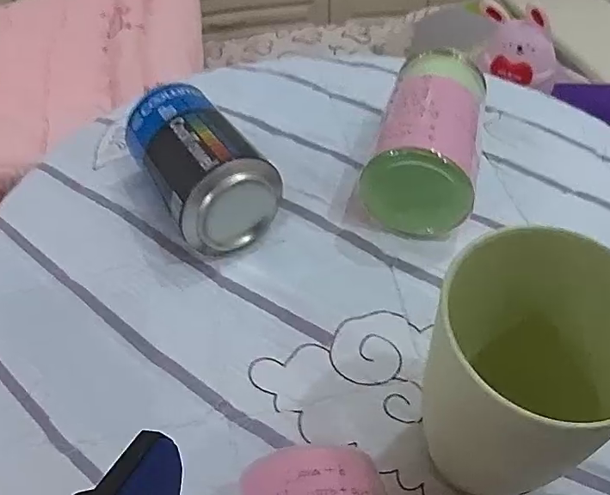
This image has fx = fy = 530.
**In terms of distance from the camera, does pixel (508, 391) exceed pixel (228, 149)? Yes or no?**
no

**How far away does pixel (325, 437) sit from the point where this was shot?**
0.230 m

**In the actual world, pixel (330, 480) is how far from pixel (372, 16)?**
2.070 m

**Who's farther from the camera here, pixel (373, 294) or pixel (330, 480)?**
pixel (373, 294)

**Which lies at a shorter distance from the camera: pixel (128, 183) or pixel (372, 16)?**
pixel (128, 183)

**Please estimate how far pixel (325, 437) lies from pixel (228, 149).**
0.160 m

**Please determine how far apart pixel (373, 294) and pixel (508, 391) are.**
0.097 m

